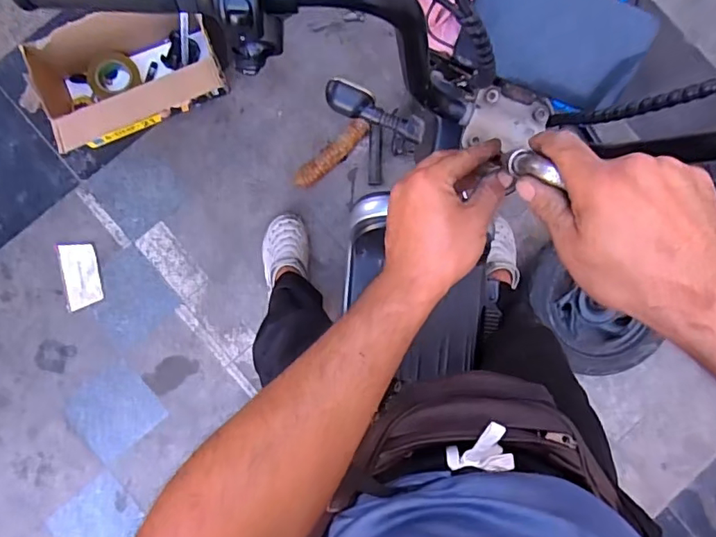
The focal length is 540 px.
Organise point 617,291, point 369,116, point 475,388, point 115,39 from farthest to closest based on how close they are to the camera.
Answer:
point 115,39 → point 369,116 → point 475,388 → point 617,291

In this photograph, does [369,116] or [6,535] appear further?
[6,535]

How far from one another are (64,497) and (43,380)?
0.296 m

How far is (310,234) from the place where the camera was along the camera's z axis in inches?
56.63

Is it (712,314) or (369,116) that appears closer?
(712,314)

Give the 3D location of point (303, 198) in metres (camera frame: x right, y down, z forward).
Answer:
(-0.144, -0.185, 1.425)

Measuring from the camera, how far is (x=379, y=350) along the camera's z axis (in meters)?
0.373

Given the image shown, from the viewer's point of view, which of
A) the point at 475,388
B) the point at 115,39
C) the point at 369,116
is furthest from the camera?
the point at 115,39

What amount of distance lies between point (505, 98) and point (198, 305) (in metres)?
1.087

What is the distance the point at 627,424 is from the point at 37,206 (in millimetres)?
1659

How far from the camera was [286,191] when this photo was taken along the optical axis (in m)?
1.430

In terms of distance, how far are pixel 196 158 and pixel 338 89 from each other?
893 millimetres

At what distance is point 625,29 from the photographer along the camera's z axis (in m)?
0.425

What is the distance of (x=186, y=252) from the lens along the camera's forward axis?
55.38 inches

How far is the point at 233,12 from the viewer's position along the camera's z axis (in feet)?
0.913

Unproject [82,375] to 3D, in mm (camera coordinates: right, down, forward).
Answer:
(-700, 273, 1367)

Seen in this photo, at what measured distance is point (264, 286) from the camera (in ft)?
4.595

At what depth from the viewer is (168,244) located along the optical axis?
1.407m

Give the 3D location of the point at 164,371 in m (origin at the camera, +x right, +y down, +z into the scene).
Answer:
(-0.491, 0.262, 1.366)

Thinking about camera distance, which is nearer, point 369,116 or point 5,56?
point 369,116

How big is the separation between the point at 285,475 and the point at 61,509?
1300 mm

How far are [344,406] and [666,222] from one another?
0.741ft

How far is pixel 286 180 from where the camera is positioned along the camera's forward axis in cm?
143.6
